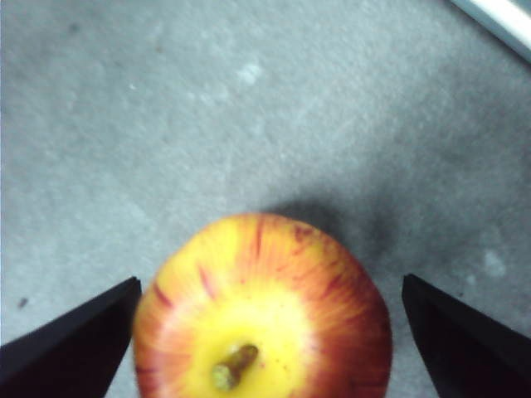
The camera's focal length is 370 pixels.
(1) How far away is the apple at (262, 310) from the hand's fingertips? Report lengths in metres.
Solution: 0.037
